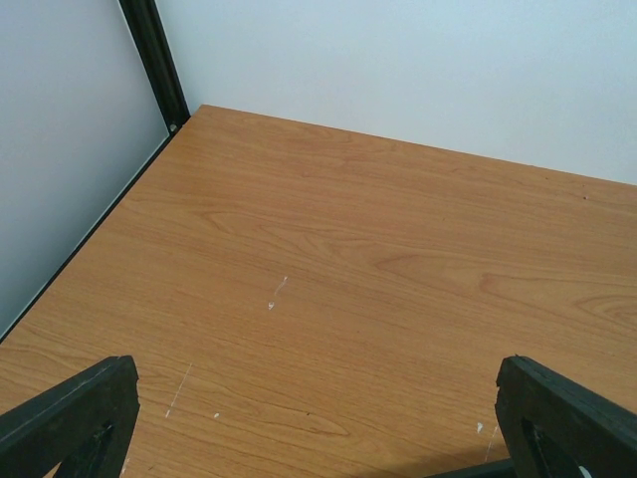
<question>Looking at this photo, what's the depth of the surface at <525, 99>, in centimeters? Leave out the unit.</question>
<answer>43.1</answer>
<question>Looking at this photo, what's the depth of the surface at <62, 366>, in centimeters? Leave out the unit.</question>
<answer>34.0</answer>
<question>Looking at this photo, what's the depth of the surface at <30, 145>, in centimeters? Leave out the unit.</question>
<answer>40.2</answer>
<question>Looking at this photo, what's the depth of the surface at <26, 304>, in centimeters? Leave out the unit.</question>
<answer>43.5</answer>
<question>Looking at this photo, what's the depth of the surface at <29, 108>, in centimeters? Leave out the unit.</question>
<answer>39.2</answer>
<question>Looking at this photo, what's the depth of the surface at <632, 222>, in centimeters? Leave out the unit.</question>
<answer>43.8</answer>
